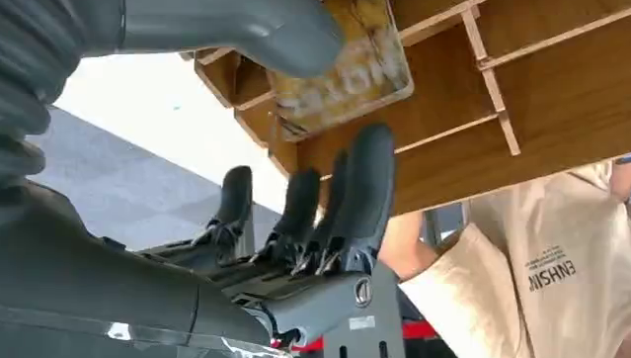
[request] Is point column 71, row 100 nearer the camera than point column 455, row 187, or is it the reverse?
[reply] point column 455, row 187
[request] Can you tell if point column 553, row 57 is closer to the camera than point column 407, row 27? Answer yes or no.
[reply] no
[request] Given 500 mm, is point column 567, row 53 nearer the camera than that? Answer yes or no.
[reply] yes
